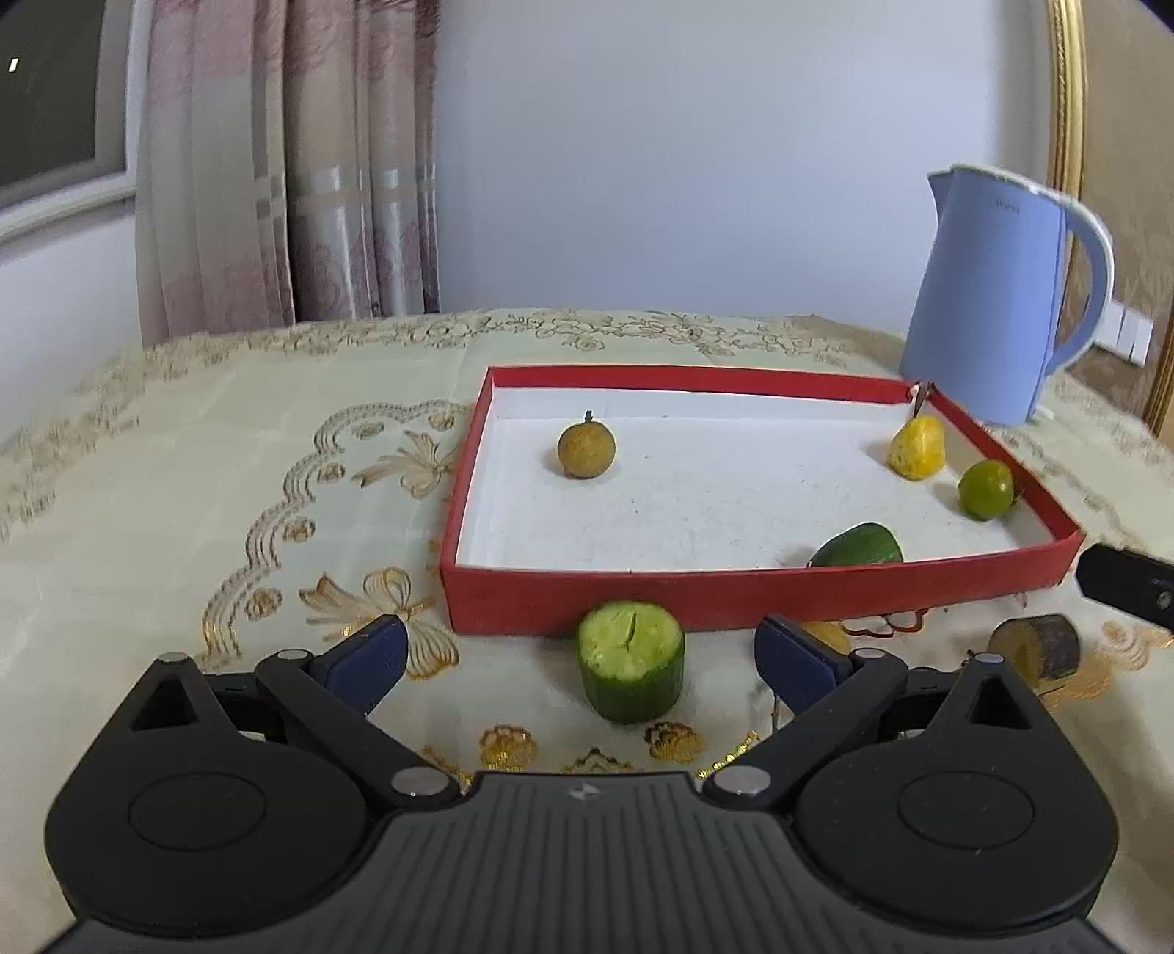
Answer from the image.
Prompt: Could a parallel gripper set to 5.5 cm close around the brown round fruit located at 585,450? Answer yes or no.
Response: Yes

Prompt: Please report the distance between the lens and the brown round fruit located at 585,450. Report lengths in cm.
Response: 27.6 cm

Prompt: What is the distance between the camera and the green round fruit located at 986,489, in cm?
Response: 25.6 cm

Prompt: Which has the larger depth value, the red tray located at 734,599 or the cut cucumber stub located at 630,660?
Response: The red tray

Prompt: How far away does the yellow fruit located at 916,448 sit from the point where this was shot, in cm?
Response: 29.2 cm

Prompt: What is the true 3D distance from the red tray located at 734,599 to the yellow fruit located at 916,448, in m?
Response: 0.192 m

